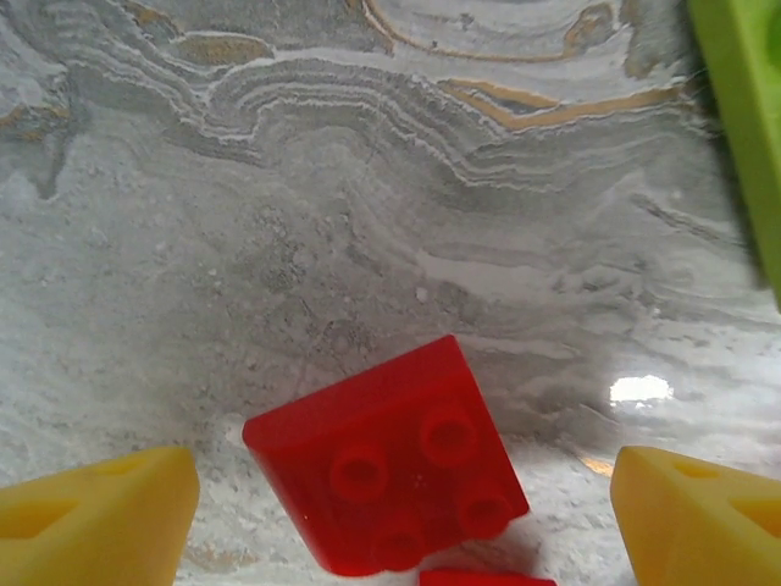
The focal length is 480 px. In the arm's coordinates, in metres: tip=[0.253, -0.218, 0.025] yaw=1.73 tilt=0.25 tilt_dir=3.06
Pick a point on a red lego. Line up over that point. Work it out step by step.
Red lego: pixel (388, 458)
Where the gripper would land: (403, 474)
Error right in the picture ≈ -0.003 m
Error up in the picture ≈ 0.008 m
Picture right, in the arm's axes = (cos(yaw), sin(yaw)) = (cos(1.73), sin(1.73)) = (-0.159, 0.987)
Picture up, in the arm's axes = (-sin(yaw), cos(yaw)) = (-0.987, -0.159)
Move = error right × picture right + error up × picture up = -0.003 × (-0.159, 0.987) + 0.008 × (-0.987, -0.159) = (-0.007, -0.004) m
New position = tip + move = (0.253, -0.218) + (-0.007, -0.004) = (0.246, -0.222) m
Distance to move = √((-0.007)² + (-0.004)²) = 0.008 m
Lined up before moving (within 0.02 m)? 0.008 < 0.02, so yes
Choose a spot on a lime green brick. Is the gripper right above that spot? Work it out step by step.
Lime green brick: pixel (745, 122)
Where the gripper would land: (403, 474)
Error right in the picture ≈ 0.059 m
Error up in the picture ≈ 0.064 m
Picture right, in the arm's axes = (cos(yaw), sin(yaw)) = (cos(1.73), sin(1.73)) = (-0.159, 0.987)
Picture up, in the arm's axes = (-sin(yaw), cos(yaw)) = (-0.987, -0.159)
Move = error right × picture right + error up × picture up = 0.059 × (-0.159, 0.987) + 0.064 × (-0.987, -0.159) = (-0.073, 0.048) m
New position = tip + move = (0.253, -0.218) + (-0.073, 0.048) = (0.180, -0.170) m
Distance to move = √((-0.073)² + 0.048²) = 0.087 m
Lined up (within 0.02 m)? 0.087 ≥ 0.02, so no
